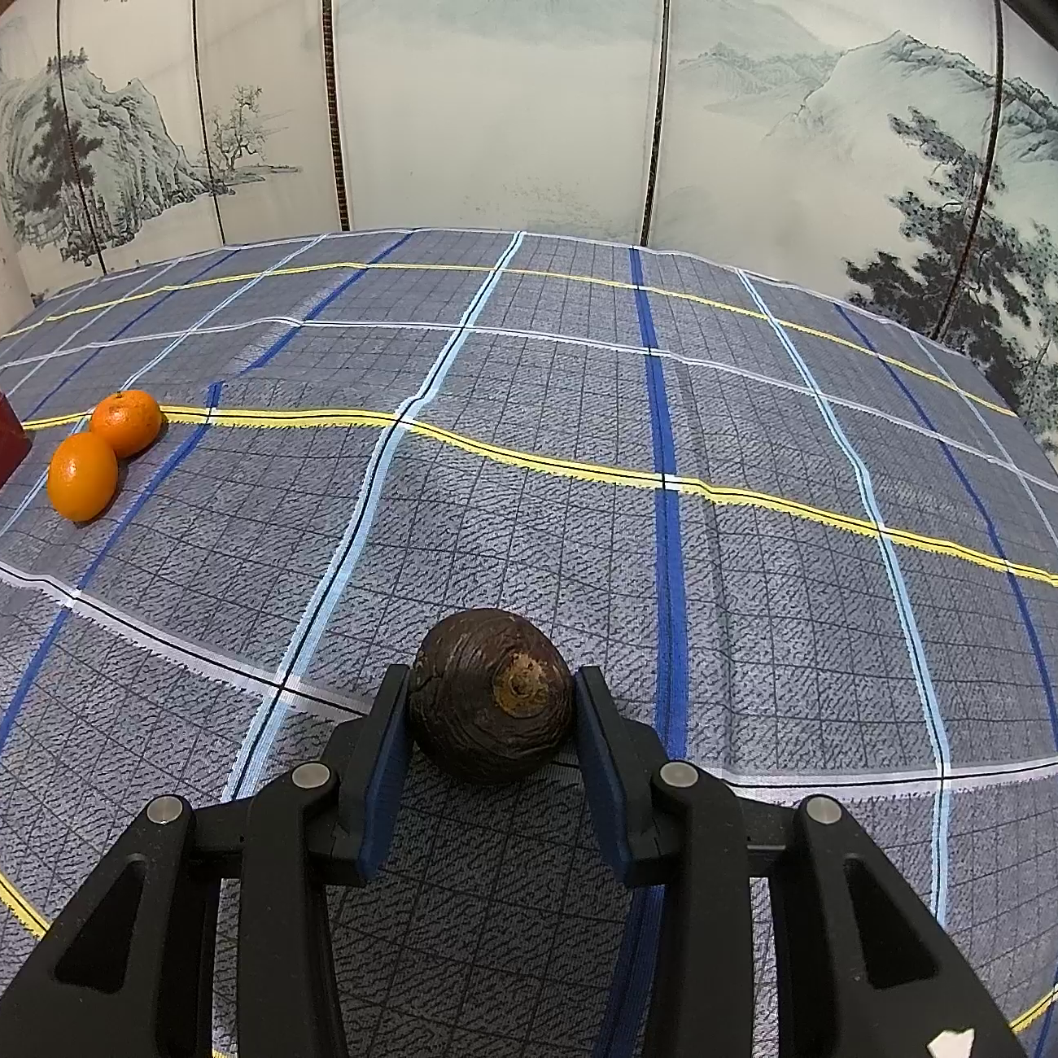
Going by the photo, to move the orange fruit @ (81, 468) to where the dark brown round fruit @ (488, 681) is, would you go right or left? right
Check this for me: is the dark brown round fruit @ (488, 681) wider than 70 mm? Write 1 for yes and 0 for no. 0
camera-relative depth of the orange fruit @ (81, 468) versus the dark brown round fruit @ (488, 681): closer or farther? farther
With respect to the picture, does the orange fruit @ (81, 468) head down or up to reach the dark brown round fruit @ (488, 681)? down
